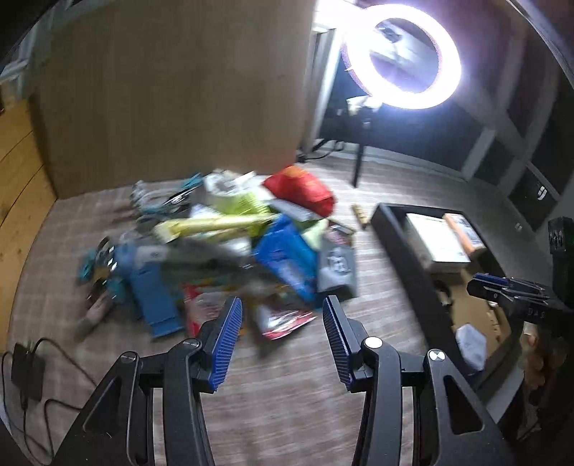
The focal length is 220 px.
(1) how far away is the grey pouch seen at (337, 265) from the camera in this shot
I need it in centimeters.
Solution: 28.5 cm
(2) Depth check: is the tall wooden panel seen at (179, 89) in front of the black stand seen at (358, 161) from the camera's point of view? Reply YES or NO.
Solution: YES
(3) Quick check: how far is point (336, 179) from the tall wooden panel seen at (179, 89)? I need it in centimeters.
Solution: 37.7 cm
